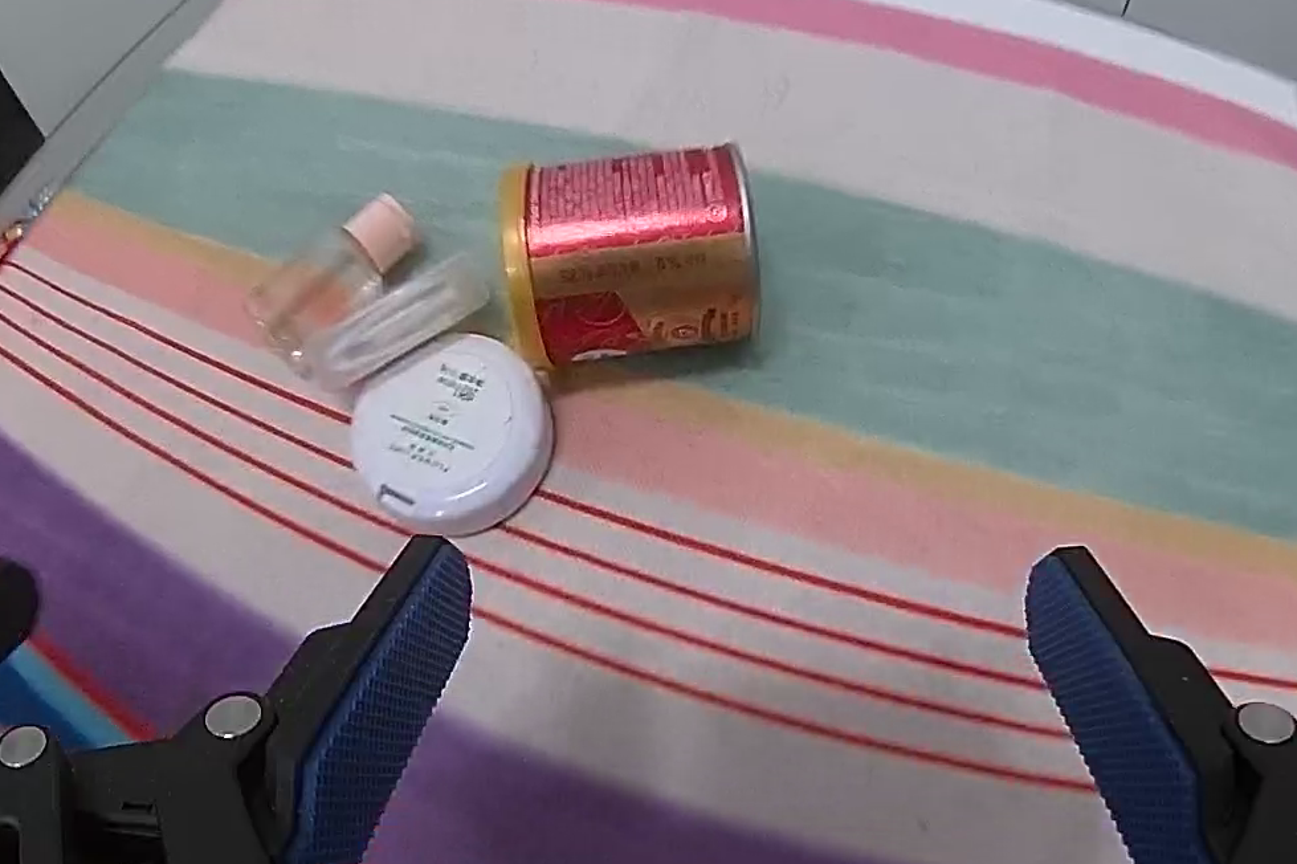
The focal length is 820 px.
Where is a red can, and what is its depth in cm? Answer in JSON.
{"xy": [632, 252], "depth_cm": 19.5}
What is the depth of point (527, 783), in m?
0.17
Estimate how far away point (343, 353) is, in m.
0.21
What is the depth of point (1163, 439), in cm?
22.0
